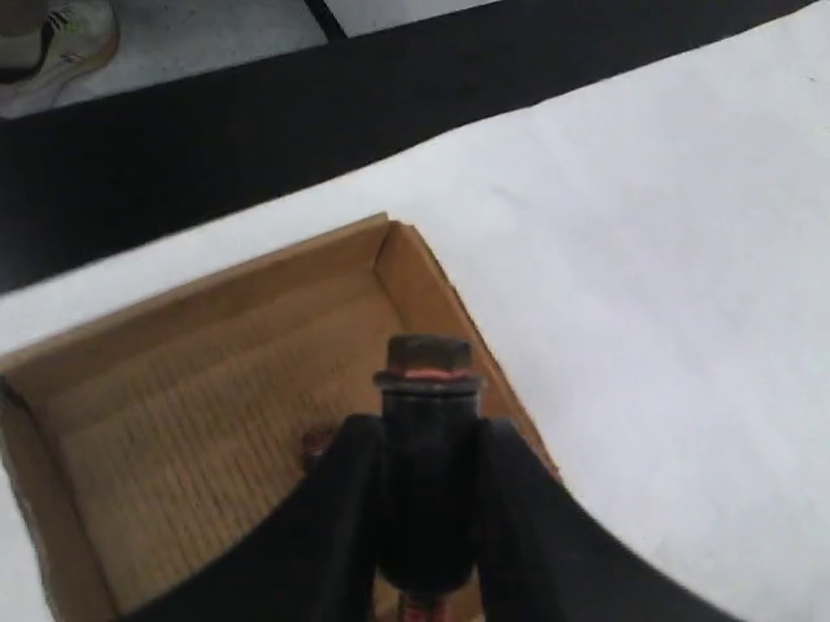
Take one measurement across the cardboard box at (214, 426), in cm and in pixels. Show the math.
Actual size ~ 16.8 cm
Edge pixels: (20, 502), (473, 326)
Size in the image = sqrt((473 - 20)**2 + (502 - 326)**2) = 486 px
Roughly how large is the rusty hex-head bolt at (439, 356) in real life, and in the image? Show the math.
Actual size ~ 1.5 cm
Edge pixels: (388, 356), (471, 356)
Size in the image = 471 - 388 = 83 px
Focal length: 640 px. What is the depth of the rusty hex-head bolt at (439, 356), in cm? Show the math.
Distance = focal length * actual size / size in the image = 640 * 1.5 / 83 = 11.6 cm
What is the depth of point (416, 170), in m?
0.34
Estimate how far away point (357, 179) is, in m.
0.32
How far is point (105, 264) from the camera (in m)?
0.27
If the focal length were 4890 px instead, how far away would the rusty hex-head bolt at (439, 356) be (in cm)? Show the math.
Distance = focal length * actual size / size in the image = 4890 * 1.5 / 83 = 88.4 cm
